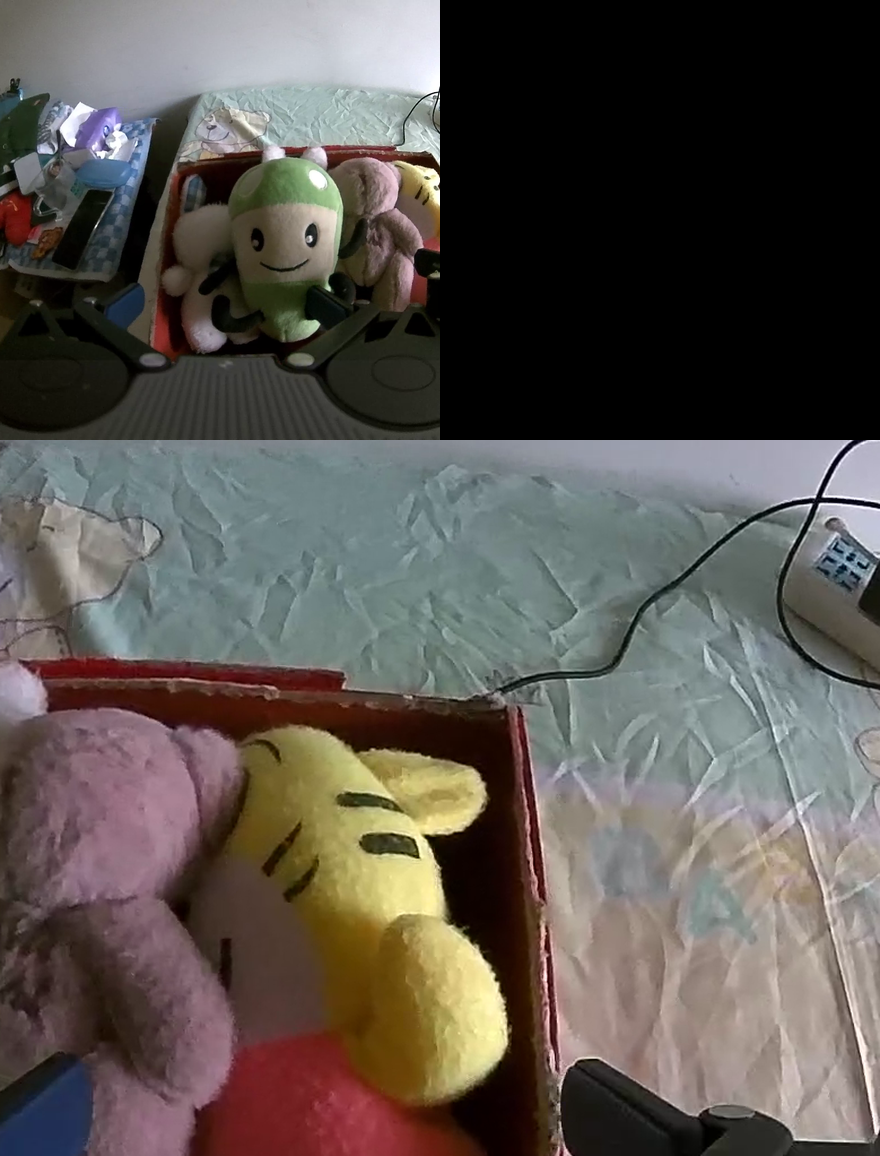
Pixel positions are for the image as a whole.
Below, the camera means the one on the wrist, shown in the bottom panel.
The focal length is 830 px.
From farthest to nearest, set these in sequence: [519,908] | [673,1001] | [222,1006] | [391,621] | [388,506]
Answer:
[388,506] → [391,621] → [673,1001] → [519,908] → [222,1006]

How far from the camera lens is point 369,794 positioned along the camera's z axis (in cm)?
20.4

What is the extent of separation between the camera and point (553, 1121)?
174mm

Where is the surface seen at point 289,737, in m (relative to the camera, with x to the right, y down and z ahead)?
(-0.039, -0.016, 0.218)

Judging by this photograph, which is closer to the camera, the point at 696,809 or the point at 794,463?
the point at 696,809

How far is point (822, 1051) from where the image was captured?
33.6cm

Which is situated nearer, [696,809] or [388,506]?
[696,809]

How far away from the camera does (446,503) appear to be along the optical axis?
55.4 centimetres

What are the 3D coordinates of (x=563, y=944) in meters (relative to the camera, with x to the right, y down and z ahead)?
(0.053, 0.061, 0.352)

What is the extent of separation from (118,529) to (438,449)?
238 mm

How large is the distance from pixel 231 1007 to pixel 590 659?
337 mm

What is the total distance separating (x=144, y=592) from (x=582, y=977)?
0.319 metres

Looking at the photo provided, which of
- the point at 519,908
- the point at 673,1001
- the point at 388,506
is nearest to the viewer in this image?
the point at 519,908

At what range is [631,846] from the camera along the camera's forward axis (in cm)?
39.1

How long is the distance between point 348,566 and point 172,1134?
387mm

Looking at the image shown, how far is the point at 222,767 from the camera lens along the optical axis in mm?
202

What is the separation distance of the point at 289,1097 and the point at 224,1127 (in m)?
0.017

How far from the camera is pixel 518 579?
1.670 ft

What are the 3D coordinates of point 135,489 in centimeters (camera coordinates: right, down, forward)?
(-20.1, -21.4, 52.4)

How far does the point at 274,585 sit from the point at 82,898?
12.99 inches

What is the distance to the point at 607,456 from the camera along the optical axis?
22.97 inches

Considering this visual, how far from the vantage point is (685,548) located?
1.841 ft

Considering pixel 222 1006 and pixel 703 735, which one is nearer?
pixel 222 1006
